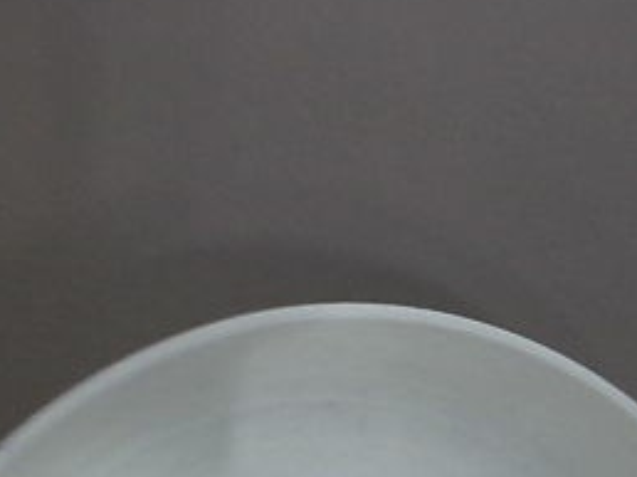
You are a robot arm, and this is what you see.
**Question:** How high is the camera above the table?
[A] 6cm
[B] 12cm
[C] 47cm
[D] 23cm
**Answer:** [D]

